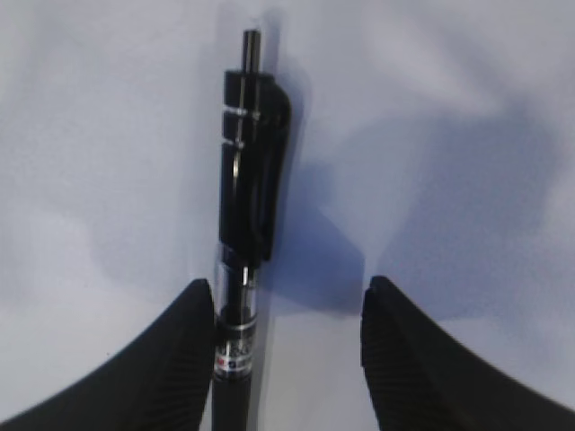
fingertips to the black pen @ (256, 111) under 2 cm? True or false? false
